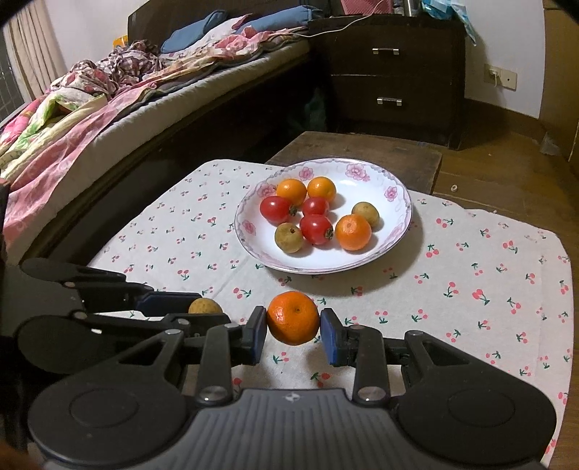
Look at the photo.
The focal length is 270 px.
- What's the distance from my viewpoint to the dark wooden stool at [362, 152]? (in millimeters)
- Around 422 mm.
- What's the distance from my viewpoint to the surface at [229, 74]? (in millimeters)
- Around 534 mm.
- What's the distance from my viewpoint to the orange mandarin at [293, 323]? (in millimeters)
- Around 138 mm.
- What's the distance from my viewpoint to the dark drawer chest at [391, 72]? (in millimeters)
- Around 748 mm.
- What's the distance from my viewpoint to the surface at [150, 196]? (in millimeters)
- Around 453 mm.
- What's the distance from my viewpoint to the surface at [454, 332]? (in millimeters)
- Around 184 mm.
